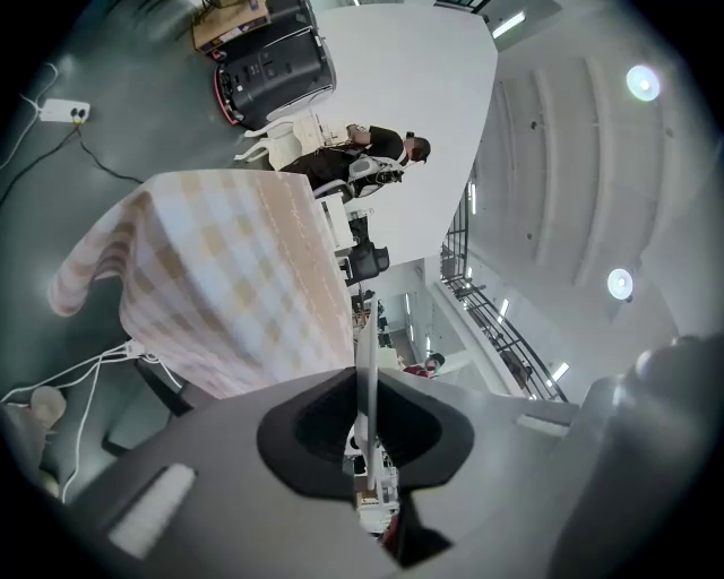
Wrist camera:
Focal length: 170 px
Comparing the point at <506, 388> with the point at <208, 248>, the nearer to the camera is the point at <208, 248>.
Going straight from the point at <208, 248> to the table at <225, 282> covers 0.04 m.
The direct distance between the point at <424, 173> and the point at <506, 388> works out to 3.44 m.
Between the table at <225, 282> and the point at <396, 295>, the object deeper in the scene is the point at <396, 295>.
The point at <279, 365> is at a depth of 0.21 m.
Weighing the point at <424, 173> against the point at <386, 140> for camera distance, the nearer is the point at <386, 140>.
